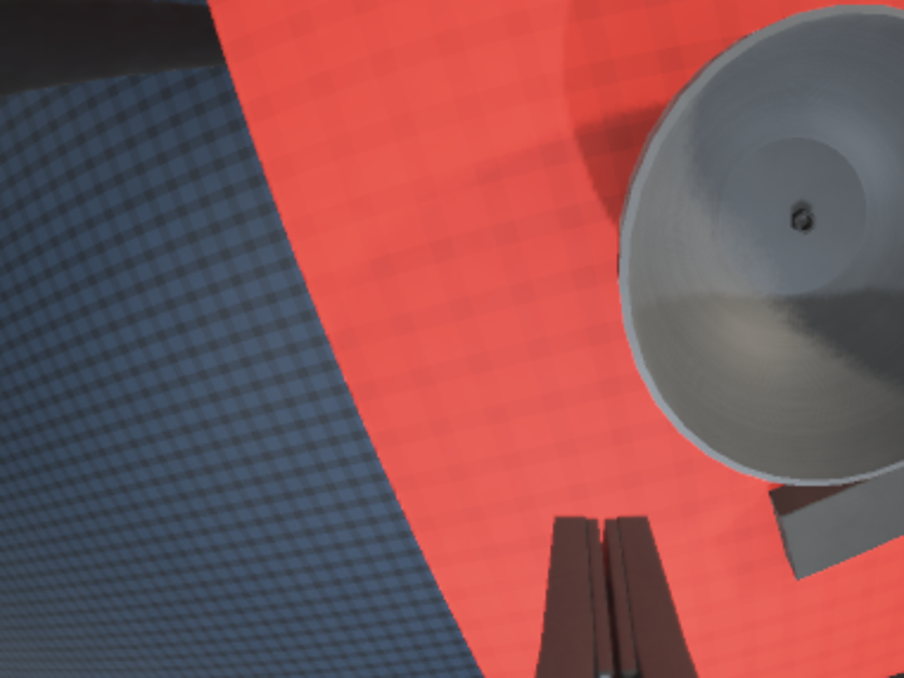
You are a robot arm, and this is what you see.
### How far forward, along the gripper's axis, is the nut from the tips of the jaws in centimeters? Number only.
19.1

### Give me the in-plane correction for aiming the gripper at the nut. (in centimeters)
right by 10.8 / up by 1.1

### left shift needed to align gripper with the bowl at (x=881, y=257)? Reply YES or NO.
NO

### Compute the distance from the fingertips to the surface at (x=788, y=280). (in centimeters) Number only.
22.0

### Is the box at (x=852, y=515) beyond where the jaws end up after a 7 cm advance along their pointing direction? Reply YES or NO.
YES

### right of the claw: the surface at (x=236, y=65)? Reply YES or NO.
NO

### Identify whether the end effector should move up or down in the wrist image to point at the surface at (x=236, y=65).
up

